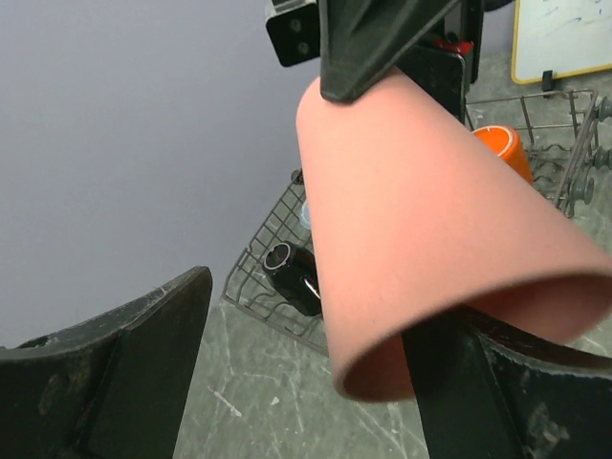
1. Compared with the point at column 470, row 53, is the point at column 290, row 208 closer to the camera? (yes/no)
no
2. Compared with the point at column 44, row 99, is the point at column 475, row 56 closer to the camera? (yes/no)
yes
3. Compared with the point at column 483, row 67, is the point at column 383, row 243 closer to the camera? (yes/no)
yes
4. Estimate how far the point at column 475, row 56 lies from the point at column 44, row 99 in the physical scene. Measure in cm. No need to be exact.
59
